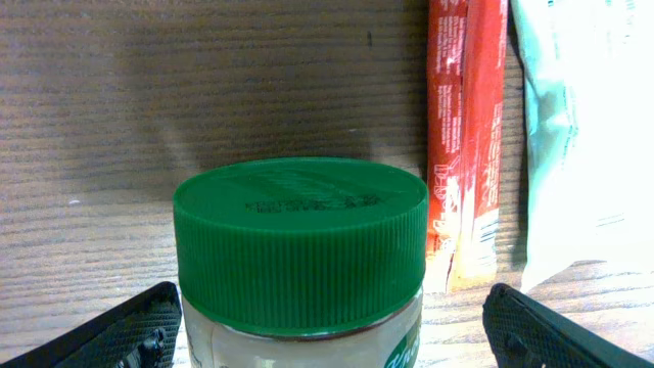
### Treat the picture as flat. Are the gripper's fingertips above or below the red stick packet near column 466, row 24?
Below

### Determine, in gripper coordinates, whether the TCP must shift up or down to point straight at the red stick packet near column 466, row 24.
Up

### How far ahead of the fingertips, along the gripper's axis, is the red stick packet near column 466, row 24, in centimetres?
3.7 cm

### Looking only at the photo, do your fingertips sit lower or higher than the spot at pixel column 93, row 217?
Lower

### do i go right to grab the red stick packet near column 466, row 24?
Yes

